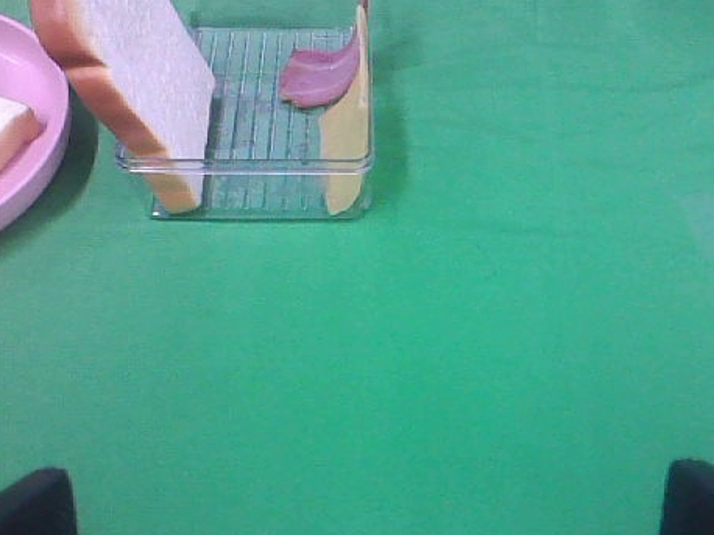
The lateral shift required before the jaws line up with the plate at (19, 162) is 186 mm left.
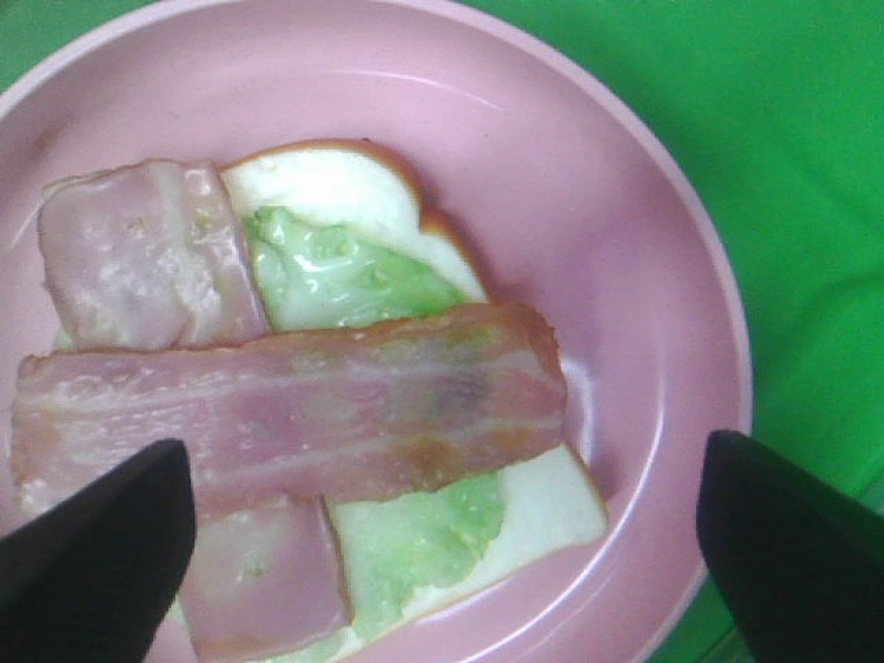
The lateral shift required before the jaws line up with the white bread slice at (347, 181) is 21 mm left.
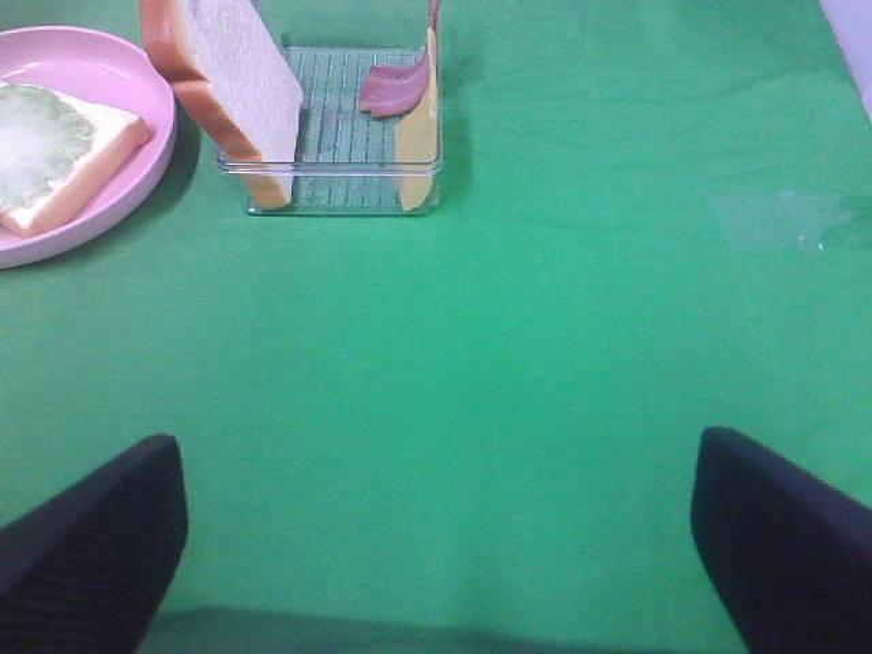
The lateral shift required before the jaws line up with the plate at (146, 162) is 178 mm left.
